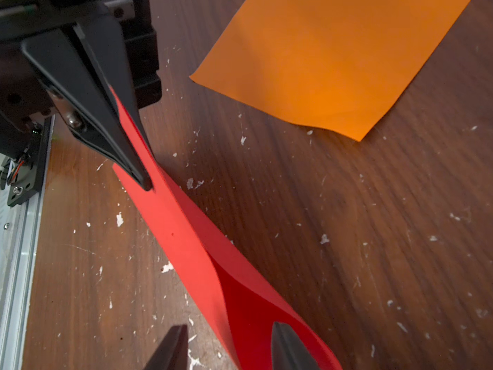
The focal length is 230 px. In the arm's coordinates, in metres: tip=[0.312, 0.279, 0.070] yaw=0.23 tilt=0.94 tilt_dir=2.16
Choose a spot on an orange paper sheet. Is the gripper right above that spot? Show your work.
Orange paper sheet: at (319, 59)
Where the gripper would land: (261, 330)
Gap right in the image ≈ 0.059 m
Gap up in the image ≈ 0.183 m
Image right, in the arm's axes = (cos(yaw), sin(yaw)) = (cos(0.23), sin(0.23)) = (0.974, 0.228)
Image up, in the arm's axes = (-sin(yaw), cos(yaw)) = (-0.228, 0.974)
Move = gap right * image right + gap up * image up = 0.059 * (0.974, 0.228) + 0.183 * (-0.228, 0.974) = (0.016, 0.192) m
Goal = tip + move = (0.312, 0.279) + (0.016, 0.192) = (0.328, 0.471) m
Length of the move = sqrt(0.016^2 + 0.192^2) = 0.193 m
Lined up (within 0.02 m)? 0.193 >= 0.02, so no
